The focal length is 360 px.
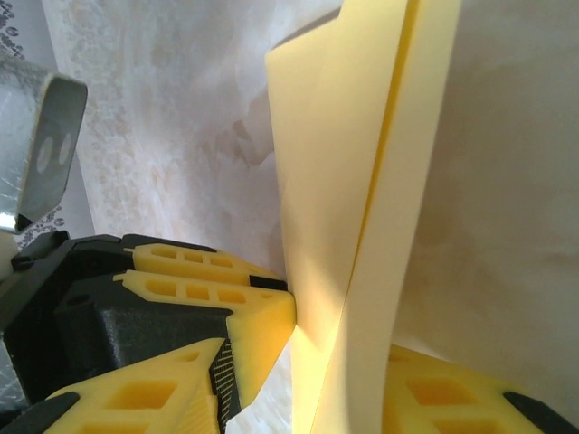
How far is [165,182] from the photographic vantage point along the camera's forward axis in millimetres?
247

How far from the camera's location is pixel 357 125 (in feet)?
0.318

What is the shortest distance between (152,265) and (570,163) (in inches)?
5.04

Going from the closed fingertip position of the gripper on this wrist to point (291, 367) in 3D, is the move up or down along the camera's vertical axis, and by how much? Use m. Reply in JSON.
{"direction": "down", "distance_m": 0.030}

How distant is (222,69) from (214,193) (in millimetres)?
62

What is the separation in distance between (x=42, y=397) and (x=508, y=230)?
119mm

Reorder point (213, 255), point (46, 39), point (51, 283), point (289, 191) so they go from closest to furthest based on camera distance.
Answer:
point (51, 283) < point (289, 191) < point (213, 255) < point (46, 39)

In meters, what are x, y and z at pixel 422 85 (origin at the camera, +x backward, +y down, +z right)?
(-0.080, -0.031, 0.030)

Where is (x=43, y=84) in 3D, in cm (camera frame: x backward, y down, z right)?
(-8.6, -3.3, -6.0)

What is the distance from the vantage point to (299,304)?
0.446 feet

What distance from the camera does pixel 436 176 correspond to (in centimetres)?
8.7

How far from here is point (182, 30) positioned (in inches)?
6.98

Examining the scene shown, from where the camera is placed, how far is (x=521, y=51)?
67mm

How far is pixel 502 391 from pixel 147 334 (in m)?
0.087

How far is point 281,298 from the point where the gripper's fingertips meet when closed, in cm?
3.7

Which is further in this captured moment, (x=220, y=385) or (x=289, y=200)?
(x=289, y=200)

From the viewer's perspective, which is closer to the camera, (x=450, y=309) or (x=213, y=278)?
(x=450, y=309)

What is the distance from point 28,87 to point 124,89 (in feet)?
0.707

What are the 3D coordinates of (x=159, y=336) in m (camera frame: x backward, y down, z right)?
(-0.101, 0.033, -0.037)

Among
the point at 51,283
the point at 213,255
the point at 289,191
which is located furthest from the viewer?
the point at 213,255

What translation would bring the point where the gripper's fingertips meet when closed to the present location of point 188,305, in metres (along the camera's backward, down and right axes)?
(-0.015, -0.010, -0.031)

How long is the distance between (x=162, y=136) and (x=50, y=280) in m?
0.146

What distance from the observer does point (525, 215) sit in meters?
0.073

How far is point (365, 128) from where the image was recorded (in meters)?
0.095

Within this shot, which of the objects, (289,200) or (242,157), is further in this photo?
(242,157)

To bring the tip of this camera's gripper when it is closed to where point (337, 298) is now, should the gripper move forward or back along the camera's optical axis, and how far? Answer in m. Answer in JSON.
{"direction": "forward", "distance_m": 0.024}

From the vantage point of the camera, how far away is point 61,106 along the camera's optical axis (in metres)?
0.097
